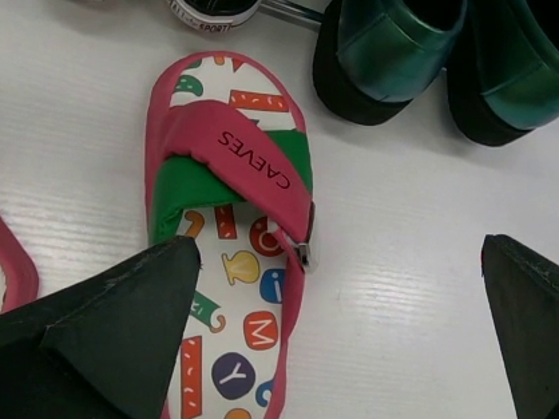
Q1. If the camera image is displayed rotated a half-turn, which side, right or left, would the flip-flop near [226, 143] be on relative to the dark green loafer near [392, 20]?
A1. right

Q2. Is the dark green loafer closer to the image's left edge than to its right edge?
A2. no

Q3. A scan reads the image's pixels row by row starting from the top. Which does it reach first, the dark green loafer or the flip-flop?
A3. the dark green loafer

Q4. With a dark bar growing down from the image's top, would the flip-flop stay uncovered longer than the dark green loafer?
A4. yes

